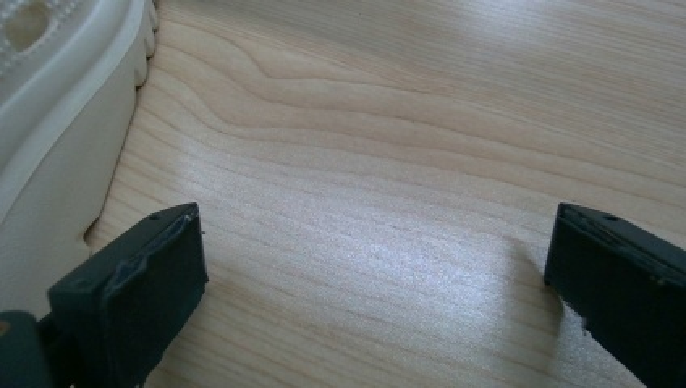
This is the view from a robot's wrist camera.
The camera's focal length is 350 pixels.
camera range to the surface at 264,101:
133 millimeters
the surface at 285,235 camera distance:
110 millimeters
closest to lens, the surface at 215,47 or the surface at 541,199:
The surface at 541,199
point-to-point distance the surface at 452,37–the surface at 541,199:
76 millimeters
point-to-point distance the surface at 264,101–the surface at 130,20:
59 millimeters
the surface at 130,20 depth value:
131 millimeters
